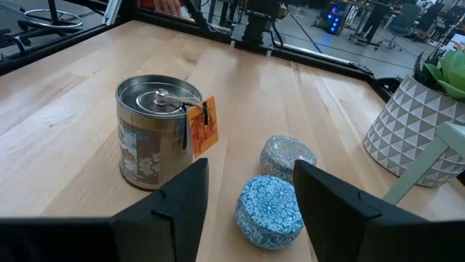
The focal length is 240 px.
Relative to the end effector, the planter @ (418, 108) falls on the right.
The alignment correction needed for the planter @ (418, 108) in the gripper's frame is 23.8 cm right and 2.8 cm down.
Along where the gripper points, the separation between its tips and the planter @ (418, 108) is 20.5 cm.
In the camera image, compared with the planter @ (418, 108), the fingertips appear lower.
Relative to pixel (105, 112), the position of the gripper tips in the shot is lower.
